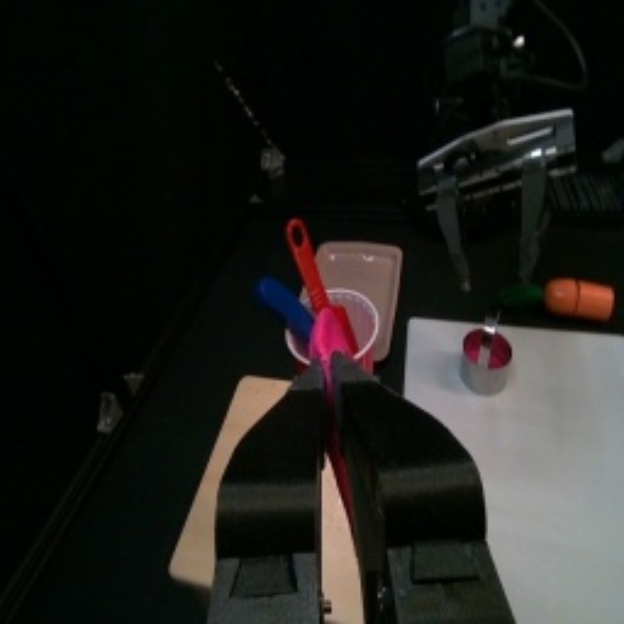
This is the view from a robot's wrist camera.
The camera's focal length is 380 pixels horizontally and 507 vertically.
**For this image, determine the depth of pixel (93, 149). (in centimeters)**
It's about 43.7 cm away.

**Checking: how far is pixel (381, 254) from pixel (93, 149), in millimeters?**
approx 408 mm

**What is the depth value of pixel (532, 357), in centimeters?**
Around 45.5 cm.

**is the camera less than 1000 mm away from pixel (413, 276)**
Yes.

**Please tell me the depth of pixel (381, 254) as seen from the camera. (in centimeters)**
That's 60.9 cm.

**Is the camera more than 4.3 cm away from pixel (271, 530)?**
Yes.

